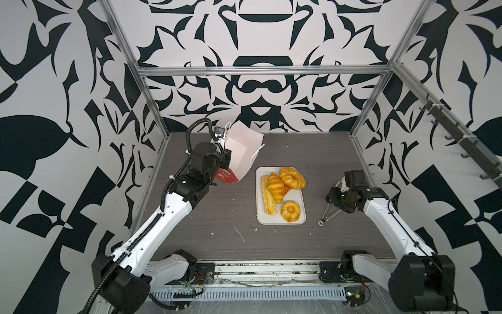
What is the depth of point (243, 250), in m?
0.812
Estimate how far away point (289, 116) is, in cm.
118.4
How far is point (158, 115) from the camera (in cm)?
114.1
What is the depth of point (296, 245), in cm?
81.3
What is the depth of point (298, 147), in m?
1.204
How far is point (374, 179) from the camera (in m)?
1.081
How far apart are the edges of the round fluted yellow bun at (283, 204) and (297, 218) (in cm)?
8.7
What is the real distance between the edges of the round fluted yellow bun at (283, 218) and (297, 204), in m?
0.091
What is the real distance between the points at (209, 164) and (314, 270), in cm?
59.2
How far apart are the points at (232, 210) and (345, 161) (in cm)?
67.9
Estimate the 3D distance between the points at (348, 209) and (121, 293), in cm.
72.7
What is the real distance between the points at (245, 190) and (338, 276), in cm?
50.7
